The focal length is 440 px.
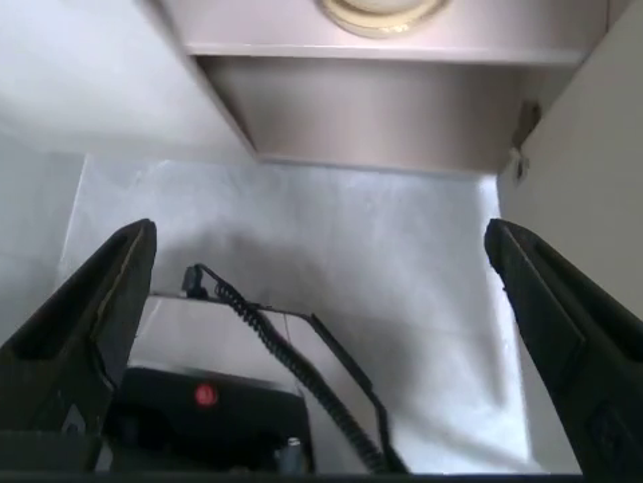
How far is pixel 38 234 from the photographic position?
803 mm

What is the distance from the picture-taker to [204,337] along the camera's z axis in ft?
1.863

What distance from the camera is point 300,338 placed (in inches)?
21.57

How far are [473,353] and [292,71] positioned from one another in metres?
0.562

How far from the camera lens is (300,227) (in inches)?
32.58

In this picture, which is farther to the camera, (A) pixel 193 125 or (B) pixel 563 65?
(A) pixel 193 125

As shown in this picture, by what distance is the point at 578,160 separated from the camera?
424 mm

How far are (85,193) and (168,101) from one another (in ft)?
1.553

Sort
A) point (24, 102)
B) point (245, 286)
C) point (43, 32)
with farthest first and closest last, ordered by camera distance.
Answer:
1. point (245, 286)
2. point (24, 102)
3. point (43, 32)

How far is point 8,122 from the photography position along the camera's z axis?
2.215 ft

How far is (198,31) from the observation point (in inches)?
17.69

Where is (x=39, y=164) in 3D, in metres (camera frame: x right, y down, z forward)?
(-0.526, -0.144, 0.783)

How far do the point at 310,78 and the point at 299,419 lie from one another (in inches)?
21.13

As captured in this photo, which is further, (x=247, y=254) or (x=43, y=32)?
(x=247, y=254)

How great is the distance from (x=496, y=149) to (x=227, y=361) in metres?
0.500

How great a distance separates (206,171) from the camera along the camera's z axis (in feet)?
2.859

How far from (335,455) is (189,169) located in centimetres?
60.4

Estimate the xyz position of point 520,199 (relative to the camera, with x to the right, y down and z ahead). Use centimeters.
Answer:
(25.5, -5.4, 58.5)

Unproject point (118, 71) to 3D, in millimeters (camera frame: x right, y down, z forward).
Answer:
(-227, -189, 476)

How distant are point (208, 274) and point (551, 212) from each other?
449 millimetres

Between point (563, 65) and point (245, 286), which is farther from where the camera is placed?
point (245, 286)

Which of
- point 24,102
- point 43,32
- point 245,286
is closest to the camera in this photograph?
point 43,32

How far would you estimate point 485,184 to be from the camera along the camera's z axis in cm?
80.1
